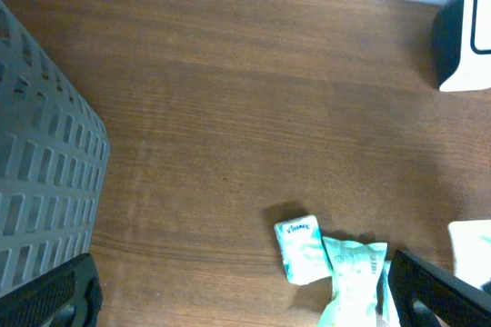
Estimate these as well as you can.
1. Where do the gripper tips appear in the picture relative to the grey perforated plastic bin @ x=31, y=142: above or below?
below
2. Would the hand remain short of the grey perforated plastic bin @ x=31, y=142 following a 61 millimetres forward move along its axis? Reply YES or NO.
YES
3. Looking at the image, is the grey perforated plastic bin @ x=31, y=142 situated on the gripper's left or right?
left
